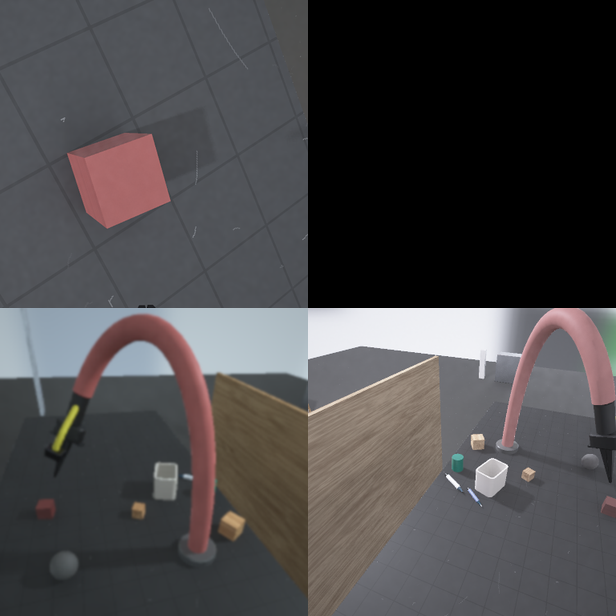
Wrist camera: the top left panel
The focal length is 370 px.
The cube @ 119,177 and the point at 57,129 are fifty-one millimetres apart.
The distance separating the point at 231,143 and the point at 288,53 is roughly one thousand twenty-three millimetres.
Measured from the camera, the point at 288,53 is one thousand one hundred seventy-two millimetres away.
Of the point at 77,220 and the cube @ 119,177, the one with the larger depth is the point at 77,220.
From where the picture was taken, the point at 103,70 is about two hundred sixteen millimetres away.
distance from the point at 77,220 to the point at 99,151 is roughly fifty-six millimetres
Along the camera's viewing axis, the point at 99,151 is one hundred eighty-one millimetres out.
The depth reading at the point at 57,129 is two hundred six millimetres.
